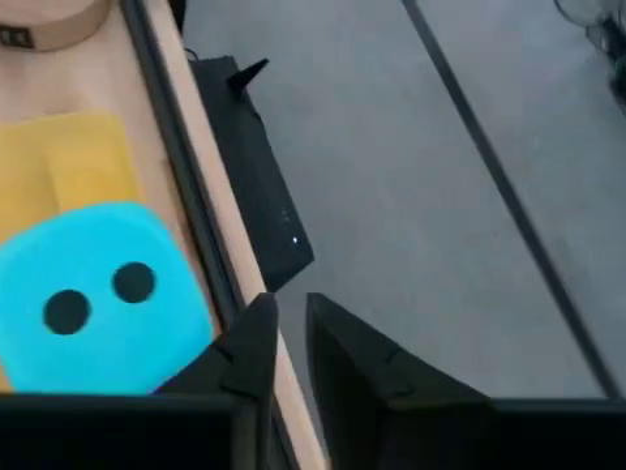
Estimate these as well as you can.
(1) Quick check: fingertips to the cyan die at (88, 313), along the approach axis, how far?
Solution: 0.047 m.
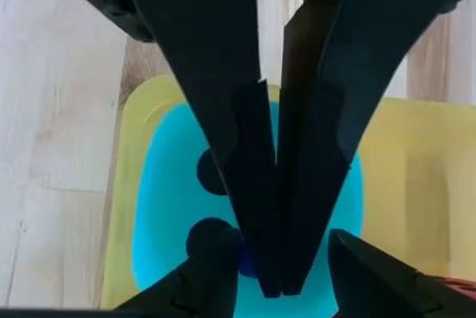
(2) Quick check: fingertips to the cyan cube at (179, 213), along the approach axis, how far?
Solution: 0.006 m.
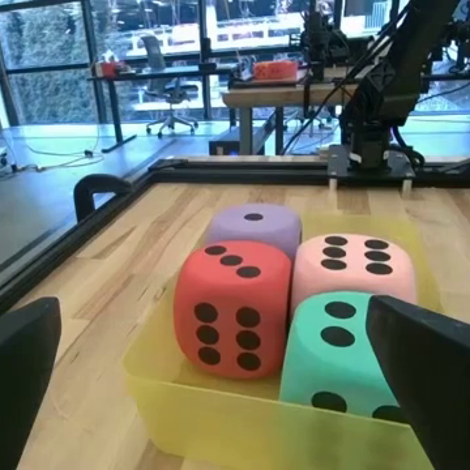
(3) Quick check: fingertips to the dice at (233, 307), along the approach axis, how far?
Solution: 0.153 m.
